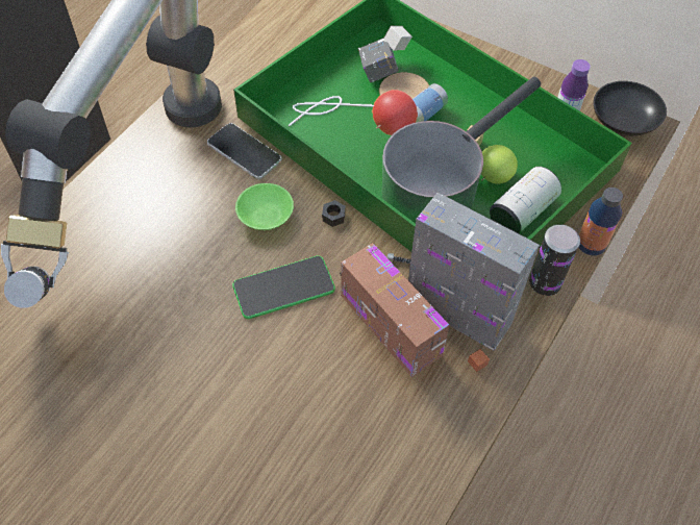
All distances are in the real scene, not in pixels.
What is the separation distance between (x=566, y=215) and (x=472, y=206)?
0.526 ft

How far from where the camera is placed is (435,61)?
1687 millimetres

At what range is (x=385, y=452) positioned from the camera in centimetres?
123.4

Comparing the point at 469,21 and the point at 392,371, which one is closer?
the point at 392,371

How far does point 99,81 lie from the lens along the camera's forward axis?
126.6cm

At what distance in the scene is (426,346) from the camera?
1.24m

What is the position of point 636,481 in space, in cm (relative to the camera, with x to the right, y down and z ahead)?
(74.2, 56.8, 218.6)

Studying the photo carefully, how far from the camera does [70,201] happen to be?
148.6cm

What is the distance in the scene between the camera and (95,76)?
49.54 inches

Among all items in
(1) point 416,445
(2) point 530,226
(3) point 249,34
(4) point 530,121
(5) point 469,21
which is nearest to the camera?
(1) point 416,445

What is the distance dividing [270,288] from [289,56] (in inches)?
19.36

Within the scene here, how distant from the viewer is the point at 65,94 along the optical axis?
1238 mm

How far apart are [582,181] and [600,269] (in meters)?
0.90

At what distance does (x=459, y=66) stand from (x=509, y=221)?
16.23 inches

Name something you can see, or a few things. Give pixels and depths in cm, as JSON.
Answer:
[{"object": "bowl", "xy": [629, 107], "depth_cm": 162.0}, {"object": "bottle", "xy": [27, 286], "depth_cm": 120.2}]

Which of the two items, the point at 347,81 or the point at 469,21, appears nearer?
the point at 347,81

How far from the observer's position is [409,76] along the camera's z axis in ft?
5.42

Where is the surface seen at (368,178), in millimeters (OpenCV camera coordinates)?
(33, -153, 1518)
